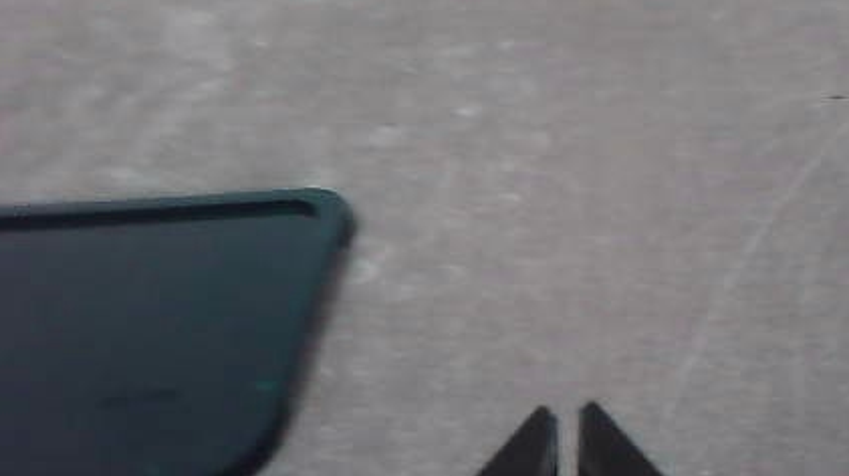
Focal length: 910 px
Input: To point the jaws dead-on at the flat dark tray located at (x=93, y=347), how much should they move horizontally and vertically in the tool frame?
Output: 16.6 cm left; 8.8 cm down
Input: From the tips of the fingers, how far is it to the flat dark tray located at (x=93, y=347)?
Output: ~26.0 cm
